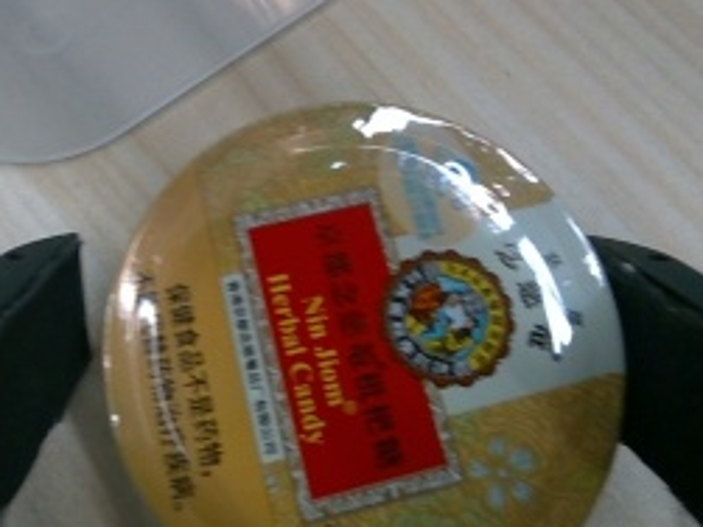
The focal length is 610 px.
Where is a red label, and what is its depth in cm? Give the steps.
Position in the image: (368, 435)
Opposite edges: (312, 216), (379, 483)
Apparent size = √((379 - 312)² + (483 - 216)²) = 275 px
Actual size ≈ 3.7 cm
Distance from the camera = focal length × actual size / apparent size = 610 × 3.7 / 275 = 8.2 cm
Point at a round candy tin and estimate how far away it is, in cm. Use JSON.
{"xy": [368, 363], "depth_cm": 8.5}
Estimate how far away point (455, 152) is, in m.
0.081
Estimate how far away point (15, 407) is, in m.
0.070
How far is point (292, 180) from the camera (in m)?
0.080
